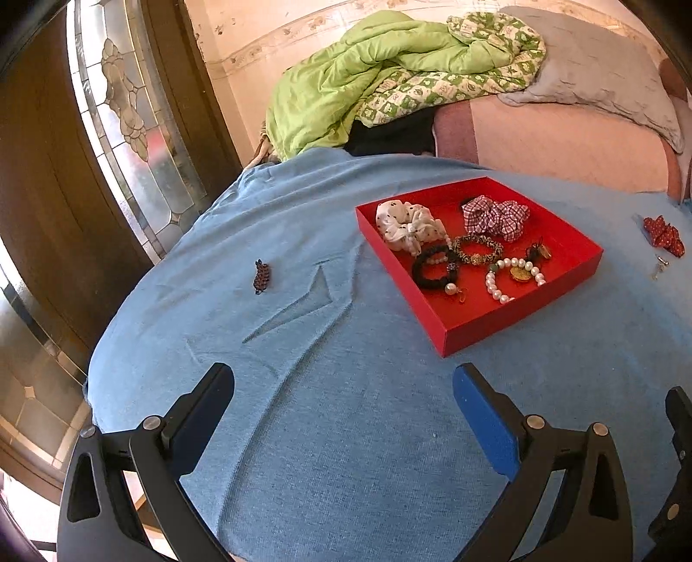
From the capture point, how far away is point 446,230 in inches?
12.98

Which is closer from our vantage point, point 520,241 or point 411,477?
point 411,477

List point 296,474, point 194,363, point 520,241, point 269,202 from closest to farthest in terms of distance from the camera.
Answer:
point 296,474 → point 194,363 → point 520,241 → point 269,202

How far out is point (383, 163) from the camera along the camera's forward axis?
53.0 centimetres

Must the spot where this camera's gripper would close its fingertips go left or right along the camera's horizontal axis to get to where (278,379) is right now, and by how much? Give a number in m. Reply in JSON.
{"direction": "left", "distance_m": 0.056}

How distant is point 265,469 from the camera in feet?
0.507

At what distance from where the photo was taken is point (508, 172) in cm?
46.9

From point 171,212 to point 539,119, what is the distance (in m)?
1.195

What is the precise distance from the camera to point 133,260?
0.687 metres

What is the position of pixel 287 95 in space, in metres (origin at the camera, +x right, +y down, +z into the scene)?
(-0.166, -0.570, 0.618)

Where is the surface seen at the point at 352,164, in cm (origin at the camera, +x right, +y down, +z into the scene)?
(1.7, -27.0, 53.1)

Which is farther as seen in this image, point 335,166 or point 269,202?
point 335,166

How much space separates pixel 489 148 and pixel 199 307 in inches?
26.13

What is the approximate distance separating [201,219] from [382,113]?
1.732 ft

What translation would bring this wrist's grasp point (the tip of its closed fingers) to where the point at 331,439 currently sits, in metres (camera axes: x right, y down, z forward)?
(-0.008, 0.071, 0.036)

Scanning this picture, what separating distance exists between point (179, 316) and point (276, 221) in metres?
0.220

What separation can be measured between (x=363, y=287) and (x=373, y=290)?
0.011 m

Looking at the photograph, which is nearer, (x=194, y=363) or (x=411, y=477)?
(x=411, y=477)

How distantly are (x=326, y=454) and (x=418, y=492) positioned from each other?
0.224ft

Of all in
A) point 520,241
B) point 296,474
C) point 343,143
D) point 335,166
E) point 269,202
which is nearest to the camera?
point 296,474

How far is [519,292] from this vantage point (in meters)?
0.226

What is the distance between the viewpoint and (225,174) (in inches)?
39.84

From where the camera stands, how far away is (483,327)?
0.191 meters

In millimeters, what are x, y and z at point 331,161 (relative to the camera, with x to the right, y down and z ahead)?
(-33, -316, 604)

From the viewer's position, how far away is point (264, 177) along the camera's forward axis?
645 millimetres

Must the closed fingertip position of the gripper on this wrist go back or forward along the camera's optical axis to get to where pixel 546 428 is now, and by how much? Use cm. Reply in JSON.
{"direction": "back", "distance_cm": 7.4}

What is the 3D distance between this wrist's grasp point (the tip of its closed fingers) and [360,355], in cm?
9.2
